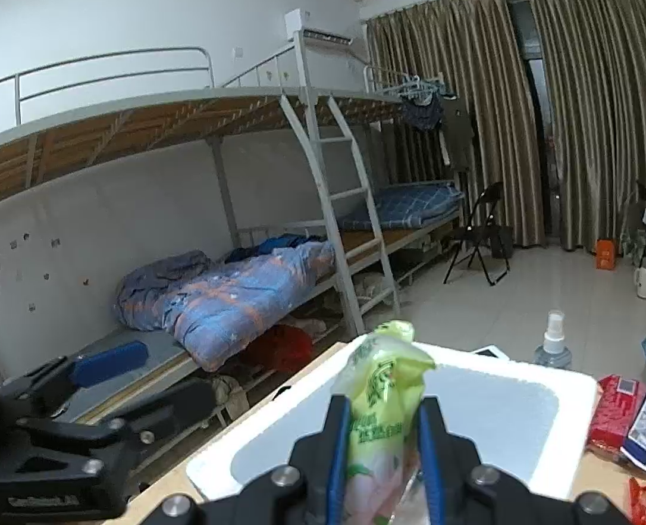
Operator: Quick one: depth of the point at (122, 316)? Reply in plain English.
Robot: 183 centimeters from the camera.
Operator: What depth does the camera see the point at (595, 244) at? Reply in plain English.
Robot: 266 centimeters, roughly.
Operator: How far would I have to move to get from the point at (353, 275) to the point at (595, 244) in a straight line? Reply in plain English.
Robot: Around 229 centimeters.
Operator: From where the camera sits, does the point at (224, 172) lie nearer than the point at (527, 468)? Write 1 for yes and 0 for no.
Robot: 0
Operator: camera distance: the point at (469, 275) less than the point at (353, 275)? Write 1 for yes and 0 for no.
Robot: 0
Operator: Camera-to-point at (190, 259) range? Reply in plain English.
Robot: 214 centimeters, roughly.
Operator: How much distance lies between the point at (190, 259) and the point at (469, 275), point to point? Reply in plain English.
Robot: It comes to 215 centimeters.
